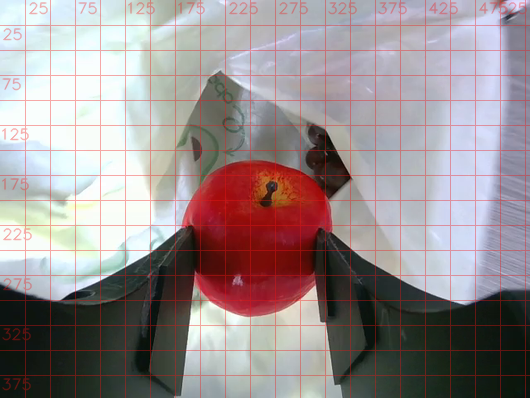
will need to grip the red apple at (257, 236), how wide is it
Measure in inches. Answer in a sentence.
It measures about 2.3 inches.
